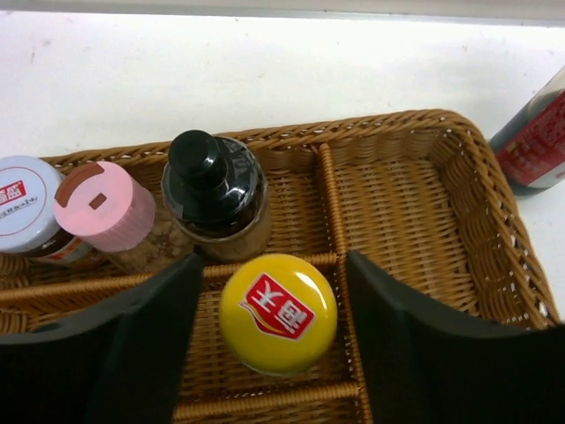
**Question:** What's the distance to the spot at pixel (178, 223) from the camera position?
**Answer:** Approximately 0.202 m.

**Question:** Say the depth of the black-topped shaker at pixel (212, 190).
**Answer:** Approximately 0.182 m.

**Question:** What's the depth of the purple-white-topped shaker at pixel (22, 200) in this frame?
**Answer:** Approximately 0.209 m.

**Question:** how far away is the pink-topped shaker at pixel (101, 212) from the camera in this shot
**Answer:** Approximately 0.192 m.

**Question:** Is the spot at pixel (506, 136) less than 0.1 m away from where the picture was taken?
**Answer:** No.

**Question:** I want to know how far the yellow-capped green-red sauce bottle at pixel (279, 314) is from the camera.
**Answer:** Approximately 0.094 m.

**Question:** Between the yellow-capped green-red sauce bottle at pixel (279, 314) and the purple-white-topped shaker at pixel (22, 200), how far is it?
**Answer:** Approximately 0.199 m.

